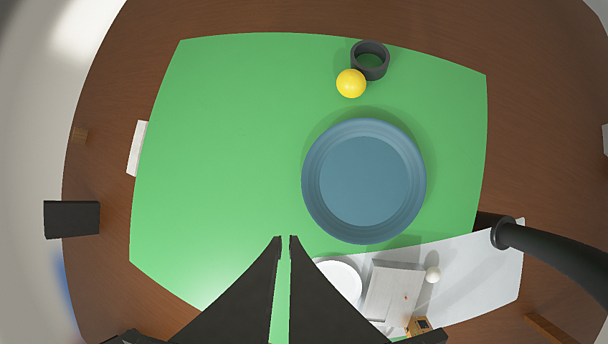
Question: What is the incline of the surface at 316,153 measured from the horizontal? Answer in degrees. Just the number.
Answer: 29

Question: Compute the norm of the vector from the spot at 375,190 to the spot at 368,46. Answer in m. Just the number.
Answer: 0.350

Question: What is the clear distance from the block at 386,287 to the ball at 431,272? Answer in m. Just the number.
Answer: 0.016

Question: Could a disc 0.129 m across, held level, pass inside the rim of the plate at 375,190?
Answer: Yes

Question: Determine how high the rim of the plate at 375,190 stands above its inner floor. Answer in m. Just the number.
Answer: 0.020

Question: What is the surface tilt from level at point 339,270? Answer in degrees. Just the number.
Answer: 1

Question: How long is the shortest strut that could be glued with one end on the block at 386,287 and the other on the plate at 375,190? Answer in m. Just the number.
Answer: 0.040

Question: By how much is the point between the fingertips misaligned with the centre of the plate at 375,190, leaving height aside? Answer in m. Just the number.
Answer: 0.095

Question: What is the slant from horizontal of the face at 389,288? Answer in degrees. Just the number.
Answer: 0

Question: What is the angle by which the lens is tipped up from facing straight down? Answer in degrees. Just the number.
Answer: 12

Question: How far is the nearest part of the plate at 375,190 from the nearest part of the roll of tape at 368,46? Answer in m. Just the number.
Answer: 0.105

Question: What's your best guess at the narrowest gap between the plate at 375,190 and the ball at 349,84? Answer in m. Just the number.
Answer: 0.048

